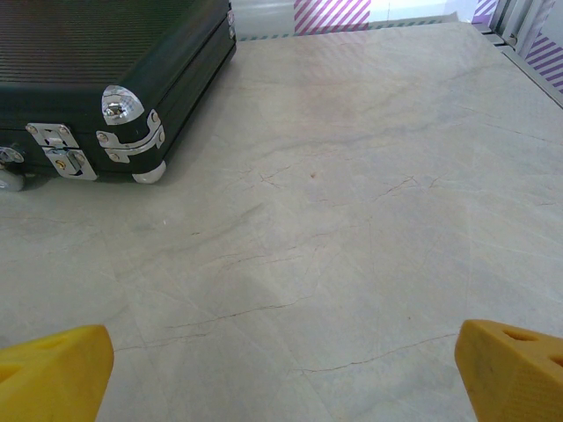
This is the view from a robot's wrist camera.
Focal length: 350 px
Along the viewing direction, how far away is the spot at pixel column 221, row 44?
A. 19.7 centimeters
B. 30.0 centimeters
B. 30.0 centimeters
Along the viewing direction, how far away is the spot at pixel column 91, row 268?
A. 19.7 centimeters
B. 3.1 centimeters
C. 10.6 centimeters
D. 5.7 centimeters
A. 19.7 centimeters
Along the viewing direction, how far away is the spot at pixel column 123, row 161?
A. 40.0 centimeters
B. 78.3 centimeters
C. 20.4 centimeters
C. 20.4 centimeters
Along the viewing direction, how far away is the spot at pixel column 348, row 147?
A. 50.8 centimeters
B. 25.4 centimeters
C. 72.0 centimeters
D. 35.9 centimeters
B. 25.4 centimeters
